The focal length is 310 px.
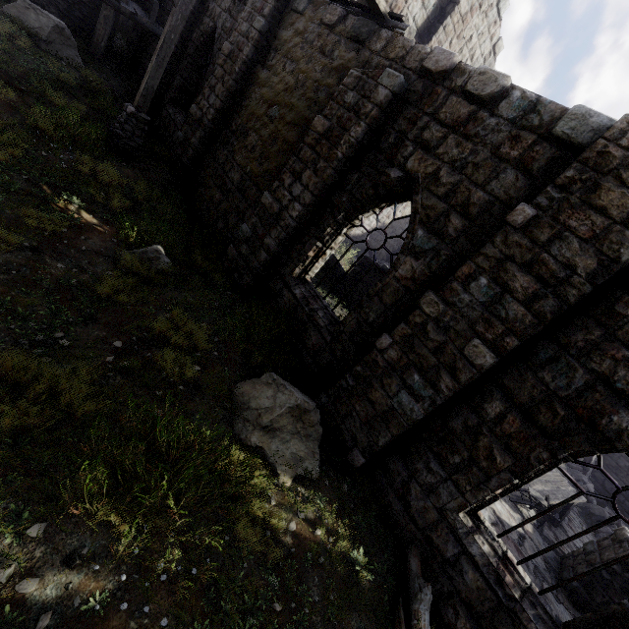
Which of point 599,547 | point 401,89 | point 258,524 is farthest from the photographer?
point 599,547

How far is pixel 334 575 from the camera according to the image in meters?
3.96

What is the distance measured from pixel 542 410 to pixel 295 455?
346cm

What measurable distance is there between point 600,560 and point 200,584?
29.8ft

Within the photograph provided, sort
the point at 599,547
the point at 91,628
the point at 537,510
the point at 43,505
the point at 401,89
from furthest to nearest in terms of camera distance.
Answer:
the point at 537,510 → the point at 599,547 → the point at 401,89 → the point at 43,505 → the point at 91,628

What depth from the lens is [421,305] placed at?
493 centimetres

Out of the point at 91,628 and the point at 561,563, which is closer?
the point at 91,628

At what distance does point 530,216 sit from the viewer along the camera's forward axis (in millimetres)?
4180

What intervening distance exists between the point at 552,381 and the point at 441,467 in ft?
6.54

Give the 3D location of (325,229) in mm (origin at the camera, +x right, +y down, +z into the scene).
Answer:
(245, -1843, 6816)

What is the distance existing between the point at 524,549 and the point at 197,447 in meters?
8.30

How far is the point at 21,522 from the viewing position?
105 inches

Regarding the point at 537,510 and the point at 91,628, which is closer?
the point at 91,628

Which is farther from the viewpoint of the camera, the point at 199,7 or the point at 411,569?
the point at 199,7

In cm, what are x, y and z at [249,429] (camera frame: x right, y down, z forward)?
(-95, 168, 458)

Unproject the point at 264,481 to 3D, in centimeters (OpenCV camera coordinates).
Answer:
(-65, 217, 409)

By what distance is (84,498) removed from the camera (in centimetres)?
296

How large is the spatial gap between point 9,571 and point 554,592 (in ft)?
32.2

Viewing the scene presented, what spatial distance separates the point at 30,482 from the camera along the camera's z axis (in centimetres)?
290

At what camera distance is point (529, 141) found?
461 cm

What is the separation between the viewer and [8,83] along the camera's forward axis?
26.0 feet

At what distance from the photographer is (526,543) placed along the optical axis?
769cm

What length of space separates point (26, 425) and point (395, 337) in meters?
4.75
